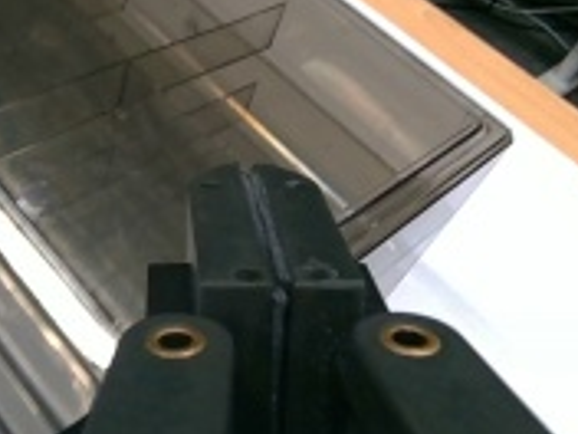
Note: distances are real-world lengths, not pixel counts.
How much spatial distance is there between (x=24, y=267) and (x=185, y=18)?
0.15 meters

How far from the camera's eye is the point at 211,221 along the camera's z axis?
90 mm

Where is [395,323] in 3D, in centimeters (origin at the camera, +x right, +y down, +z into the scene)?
(1.0, 1.1, 7.5)

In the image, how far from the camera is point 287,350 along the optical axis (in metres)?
0.08

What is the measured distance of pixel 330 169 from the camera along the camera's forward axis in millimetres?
229

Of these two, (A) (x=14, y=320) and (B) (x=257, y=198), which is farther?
(A) (x=14, y=320)

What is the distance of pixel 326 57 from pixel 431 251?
0.11m

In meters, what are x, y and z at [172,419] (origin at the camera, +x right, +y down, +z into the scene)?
(-0.010, 0.017, 0.060)

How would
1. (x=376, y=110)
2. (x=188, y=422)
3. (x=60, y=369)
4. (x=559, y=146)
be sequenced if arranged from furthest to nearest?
(x=559, y=146) → (x=376, y=110) → (x=60, y=369) → (x=188, y=422)

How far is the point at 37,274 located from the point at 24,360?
0.068 feet

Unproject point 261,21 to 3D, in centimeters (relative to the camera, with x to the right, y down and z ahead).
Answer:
(-0.9, -6.2, 22.5)

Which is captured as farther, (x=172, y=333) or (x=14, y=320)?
(x=14, y=320)

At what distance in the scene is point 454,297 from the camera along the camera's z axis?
295mm

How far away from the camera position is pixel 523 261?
0.32 metres

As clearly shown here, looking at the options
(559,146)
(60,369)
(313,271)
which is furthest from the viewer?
(559,146)

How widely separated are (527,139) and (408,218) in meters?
0.24

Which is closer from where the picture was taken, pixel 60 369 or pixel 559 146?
pixel 60 369

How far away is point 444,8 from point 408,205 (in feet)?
5.84

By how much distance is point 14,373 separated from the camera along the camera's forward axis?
0.14m

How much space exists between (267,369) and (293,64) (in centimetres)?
16.6

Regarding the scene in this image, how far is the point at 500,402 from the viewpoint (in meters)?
0.07

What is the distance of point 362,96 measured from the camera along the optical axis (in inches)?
8.65

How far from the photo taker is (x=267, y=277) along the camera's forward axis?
80mm
